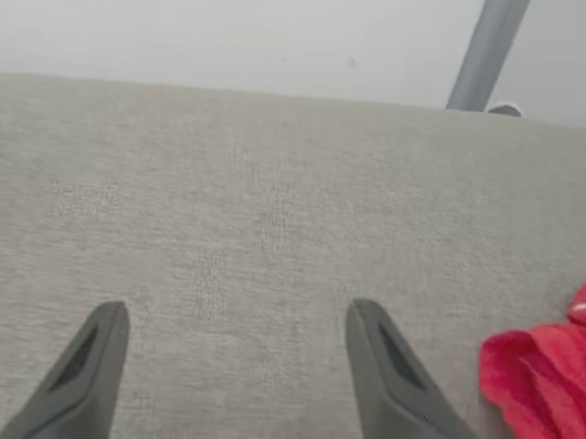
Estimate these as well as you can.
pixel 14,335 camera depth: 18.1 cm
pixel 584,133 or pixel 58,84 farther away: Pixel 584,133
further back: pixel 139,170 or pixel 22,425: Pixel 139,170
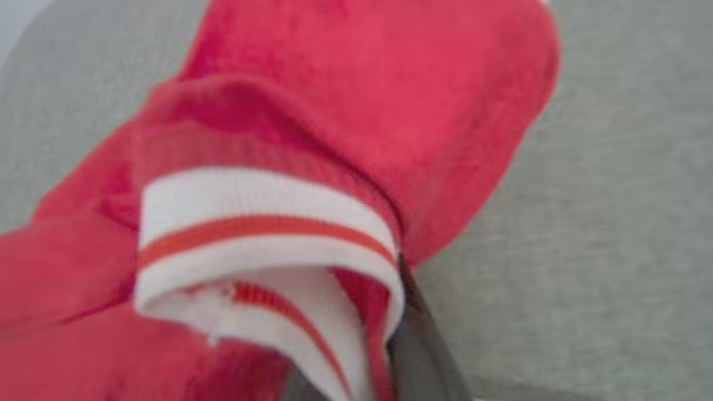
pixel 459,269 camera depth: 14.8 cm
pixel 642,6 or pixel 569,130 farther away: Pixel 642,6
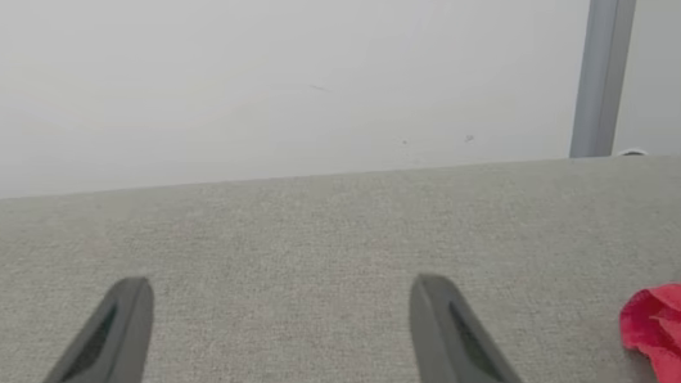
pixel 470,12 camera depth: 61.1 cm
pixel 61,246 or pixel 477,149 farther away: Pixel 477,149
